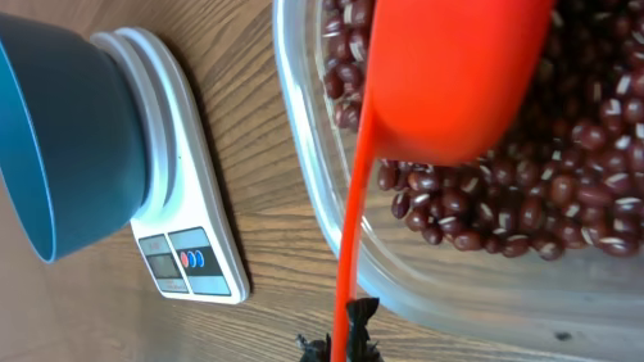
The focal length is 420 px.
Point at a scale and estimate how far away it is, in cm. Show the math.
Location: (181, 227)
Opposite edges: (122, 28), (204, 301)
Span in the image = √((204 − 122)² + (301 − 28)²) = 285 px
Real span ≈ 21.2 cm
Distance = focal length × real span / span in the image = 420 × 21.2 / 285 = 31.2 cm
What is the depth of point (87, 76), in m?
0.247
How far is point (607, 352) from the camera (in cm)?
14.6
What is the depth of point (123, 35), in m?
0.292
